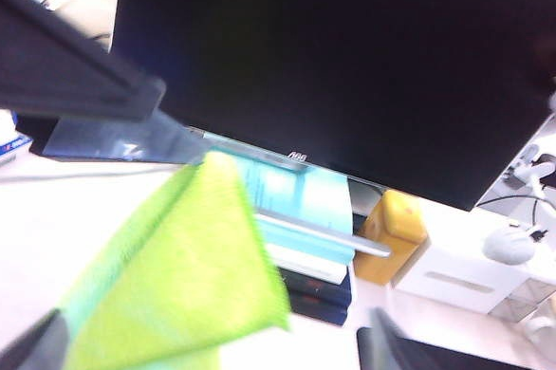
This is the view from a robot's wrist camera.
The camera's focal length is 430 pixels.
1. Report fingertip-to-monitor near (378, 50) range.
44.6 centimetres.
